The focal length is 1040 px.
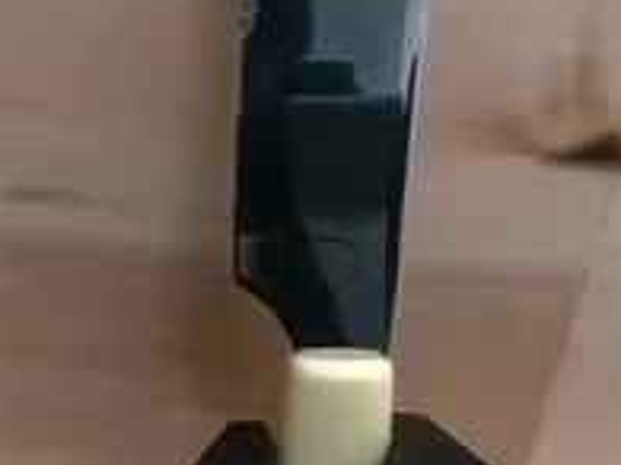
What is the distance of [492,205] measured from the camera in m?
0.12

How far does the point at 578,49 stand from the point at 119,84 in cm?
4.8

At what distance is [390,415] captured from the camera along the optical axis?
98mm

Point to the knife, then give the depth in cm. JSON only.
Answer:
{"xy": [335, 87], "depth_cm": 9.1}

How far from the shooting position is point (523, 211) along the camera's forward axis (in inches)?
4.62

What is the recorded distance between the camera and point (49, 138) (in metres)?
0.10

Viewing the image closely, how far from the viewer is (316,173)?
3.66 inches

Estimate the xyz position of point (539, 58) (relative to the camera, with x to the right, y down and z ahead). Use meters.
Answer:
(0.023, -0.018, 0.111)

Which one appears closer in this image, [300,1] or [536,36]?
[300,1]

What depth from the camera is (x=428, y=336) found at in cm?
12.1

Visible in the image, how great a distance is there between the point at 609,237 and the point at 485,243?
0.01 meters

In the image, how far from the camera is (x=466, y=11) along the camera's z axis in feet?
0.35

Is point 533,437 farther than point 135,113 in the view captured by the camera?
Yes

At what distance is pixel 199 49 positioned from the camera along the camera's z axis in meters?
0.10

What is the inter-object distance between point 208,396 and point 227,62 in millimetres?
39

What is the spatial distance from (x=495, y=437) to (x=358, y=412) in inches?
1.52

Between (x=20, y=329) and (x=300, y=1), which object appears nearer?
(x=300, y=1)

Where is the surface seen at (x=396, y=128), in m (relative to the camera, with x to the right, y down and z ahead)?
(0.007, -0.009, 0.093)
